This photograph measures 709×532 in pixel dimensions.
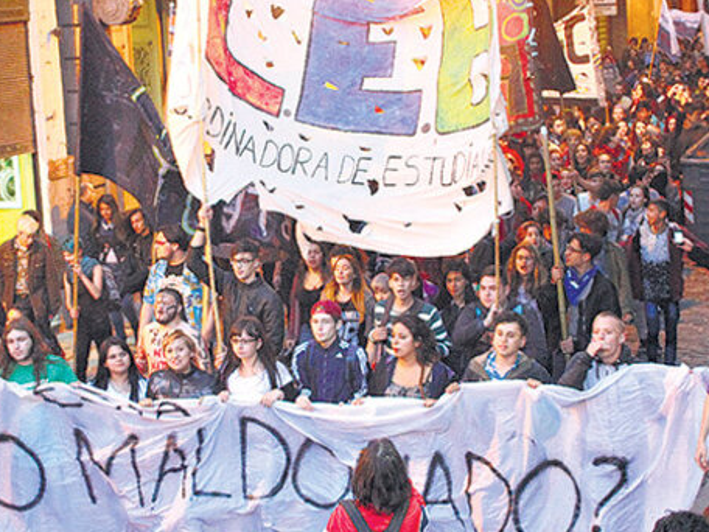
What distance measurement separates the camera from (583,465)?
26.7ft

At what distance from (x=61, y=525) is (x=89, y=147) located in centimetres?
312

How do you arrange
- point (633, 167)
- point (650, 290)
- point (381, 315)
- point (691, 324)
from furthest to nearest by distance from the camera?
point (633, 167)
point (691, 324)
point (650, 290)
point (381, 315)

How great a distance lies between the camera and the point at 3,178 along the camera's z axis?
16.8 m

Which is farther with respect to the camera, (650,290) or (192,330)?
(650,290)

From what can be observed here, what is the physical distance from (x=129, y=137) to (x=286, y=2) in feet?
5.46

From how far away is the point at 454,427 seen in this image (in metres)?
8.24

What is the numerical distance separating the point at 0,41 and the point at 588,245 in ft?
27.1

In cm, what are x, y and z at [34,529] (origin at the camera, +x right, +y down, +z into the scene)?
(-183, 151, 867)

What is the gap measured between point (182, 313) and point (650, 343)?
15.3ft

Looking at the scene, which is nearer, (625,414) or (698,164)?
(625,414)

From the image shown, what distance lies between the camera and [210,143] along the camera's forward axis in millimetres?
9750

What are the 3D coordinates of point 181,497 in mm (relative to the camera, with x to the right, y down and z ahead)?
(-987, 1313, 8619)

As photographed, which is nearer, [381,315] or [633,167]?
[381,315]

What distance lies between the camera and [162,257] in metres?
11.2

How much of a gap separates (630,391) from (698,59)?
29.3 m

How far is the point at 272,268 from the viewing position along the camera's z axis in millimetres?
12803

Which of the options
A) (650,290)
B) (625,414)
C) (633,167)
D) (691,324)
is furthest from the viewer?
(633,167)

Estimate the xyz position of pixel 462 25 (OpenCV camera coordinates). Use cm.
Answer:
(71, -158, 996)

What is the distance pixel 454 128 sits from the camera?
9841 millimetres

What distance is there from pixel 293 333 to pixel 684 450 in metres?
3.82

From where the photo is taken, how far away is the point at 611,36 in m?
38.9

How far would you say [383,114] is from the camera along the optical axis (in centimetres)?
990
